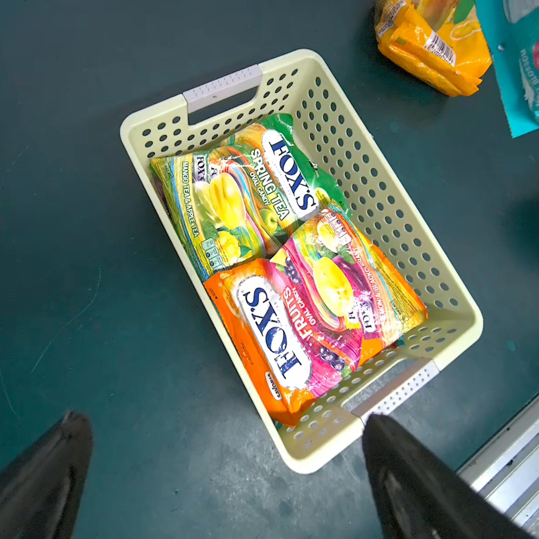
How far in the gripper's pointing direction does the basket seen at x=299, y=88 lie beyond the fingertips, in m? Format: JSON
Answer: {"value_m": 0.302}
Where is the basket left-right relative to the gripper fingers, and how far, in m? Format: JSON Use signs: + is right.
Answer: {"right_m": 0.077}
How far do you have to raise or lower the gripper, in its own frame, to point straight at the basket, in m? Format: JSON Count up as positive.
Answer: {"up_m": 0.096}
